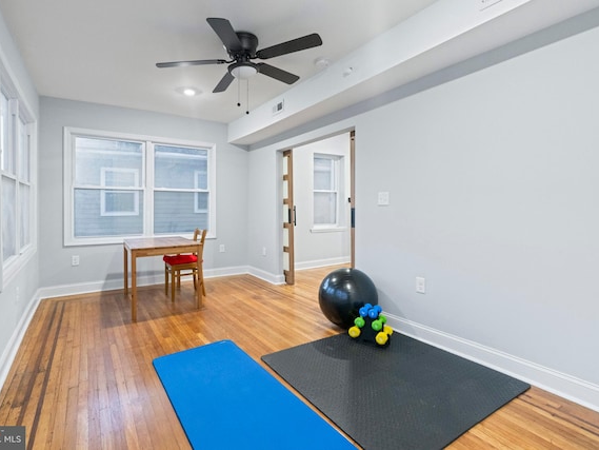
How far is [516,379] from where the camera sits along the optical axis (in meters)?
2.15

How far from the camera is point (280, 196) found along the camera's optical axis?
486 cm

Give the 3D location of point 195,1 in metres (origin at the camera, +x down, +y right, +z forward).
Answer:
(-1.54, -0.72, 2.21)

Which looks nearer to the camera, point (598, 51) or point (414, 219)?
point (598, 51)

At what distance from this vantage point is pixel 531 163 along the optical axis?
2129 mm

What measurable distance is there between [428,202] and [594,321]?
126 cm

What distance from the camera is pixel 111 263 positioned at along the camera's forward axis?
173 inches

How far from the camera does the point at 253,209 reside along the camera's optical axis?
215 inches

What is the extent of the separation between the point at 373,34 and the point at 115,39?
2.14 metres

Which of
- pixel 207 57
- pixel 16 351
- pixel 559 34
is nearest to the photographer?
pixel 559 34

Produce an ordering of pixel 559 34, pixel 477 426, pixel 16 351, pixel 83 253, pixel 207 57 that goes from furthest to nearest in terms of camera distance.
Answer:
1. pixel 83 253
2. pixel 207 57
3. pixel 16 351
4. pixel 559 34
5. pixel 477 426

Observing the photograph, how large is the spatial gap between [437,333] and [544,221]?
3.78 feet

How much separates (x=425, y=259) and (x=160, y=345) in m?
2.32

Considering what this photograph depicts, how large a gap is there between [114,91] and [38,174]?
4.61 feet

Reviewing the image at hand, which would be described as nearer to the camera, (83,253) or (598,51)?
(598,51)

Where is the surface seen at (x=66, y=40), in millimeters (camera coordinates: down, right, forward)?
(-1553, -1963, 2659)

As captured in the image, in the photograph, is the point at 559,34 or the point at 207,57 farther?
the point at 207,57

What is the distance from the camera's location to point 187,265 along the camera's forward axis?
12.7 feet

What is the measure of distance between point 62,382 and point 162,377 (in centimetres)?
64

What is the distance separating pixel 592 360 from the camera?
1897 mm

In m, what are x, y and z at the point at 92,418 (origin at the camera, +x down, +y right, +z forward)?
(1.04, -1.11, 1.70)

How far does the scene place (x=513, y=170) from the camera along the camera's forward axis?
7.25ft

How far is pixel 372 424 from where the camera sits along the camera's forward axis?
1669mm
